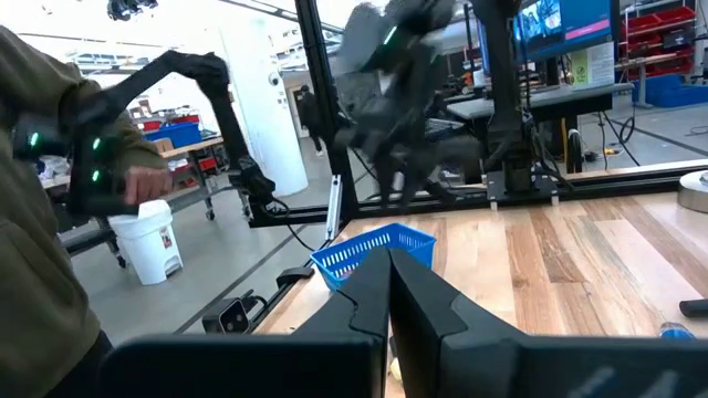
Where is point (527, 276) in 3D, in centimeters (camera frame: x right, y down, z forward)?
(22.2, 9.8, 45.7)

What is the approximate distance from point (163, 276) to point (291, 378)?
10.729ft

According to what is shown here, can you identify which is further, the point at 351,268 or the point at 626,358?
the point at 351,268

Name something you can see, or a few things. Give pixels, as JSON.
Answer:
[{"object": "person", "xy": [31, 243]}]

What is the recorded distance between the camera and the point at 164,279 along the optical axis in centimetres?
287.2

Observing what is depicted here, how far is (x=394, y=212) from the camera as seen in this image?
81.1 centimetres

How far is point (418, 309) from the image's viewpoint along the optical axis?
69 mm

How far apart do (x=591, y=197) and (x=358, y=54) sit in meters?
0.542

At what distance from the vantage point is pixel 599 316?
1.187 feet

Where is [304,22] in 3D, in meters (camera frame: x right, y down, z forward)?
(-0.098, -0.358, 0.716)

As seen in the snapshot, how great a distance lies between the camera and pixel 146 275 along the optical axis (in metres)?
2.830

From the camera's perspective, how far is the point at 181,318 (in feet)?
7.221

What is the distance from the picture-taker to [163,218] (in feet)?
9.262

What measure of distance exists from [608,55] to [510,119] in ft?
2.160

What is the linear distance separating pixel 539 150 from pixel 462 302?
702mm

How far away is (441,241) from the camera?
2.028 ft

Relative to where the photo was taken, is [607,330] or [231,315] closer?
[607,330]
